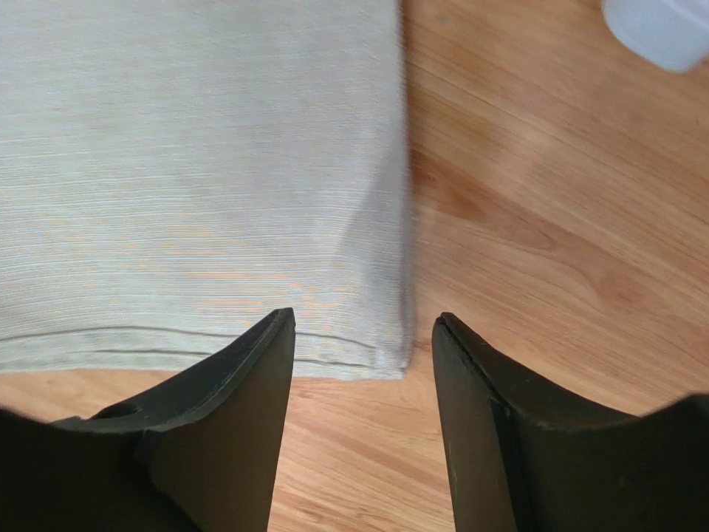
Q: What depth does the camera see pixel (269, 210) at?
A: 17.9 cm
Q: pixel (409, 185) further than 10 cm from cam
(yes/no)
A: yes
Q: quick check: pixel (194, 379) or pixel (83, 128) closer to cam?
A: pixel (194, 379)
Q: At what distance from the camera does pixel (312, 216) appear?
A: 17.8 cm
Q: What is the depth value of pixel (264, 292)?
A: 19.8 cm
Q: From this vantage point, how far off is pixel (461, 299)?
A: 18.8 cm
